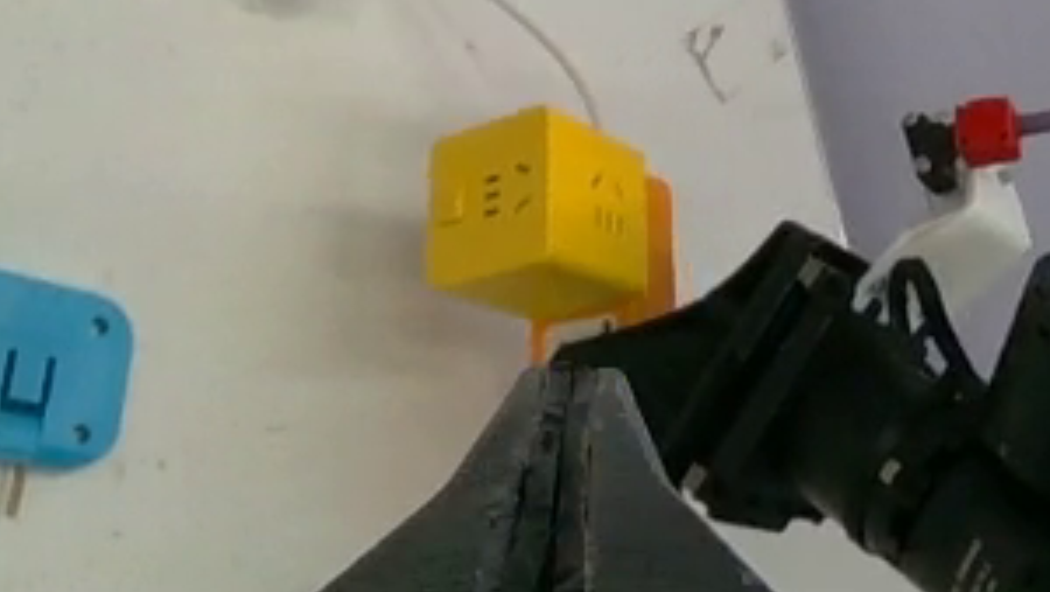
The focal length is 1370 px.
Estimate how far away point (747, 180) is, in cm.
75.7
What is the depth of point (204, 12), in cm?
52.9
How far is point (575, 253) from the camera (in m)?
0.475
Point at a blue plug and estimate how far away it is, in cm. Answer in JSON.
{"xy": [19, 380], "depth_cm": 41.9}
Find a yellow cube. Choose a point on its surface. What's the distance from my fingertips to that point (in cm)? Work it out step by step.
Where the fingertips would meet: pixel (576, 388), depth ≈ 14.8 cm
Yellow cube: pixel (533, 194), depth ≈ 47.4 cm
Forward = object depth − fingertip depth = 47.4 − 14.8 = 32.6 cm
Right of the fingertips ≈ -3.3 cm
Down from the fingertips ≈ -1.3 cm
Distance = √(forward² + right² + down²) = √(32.6² + (-3.3)² + (-1.3)²) = 32.8 cm
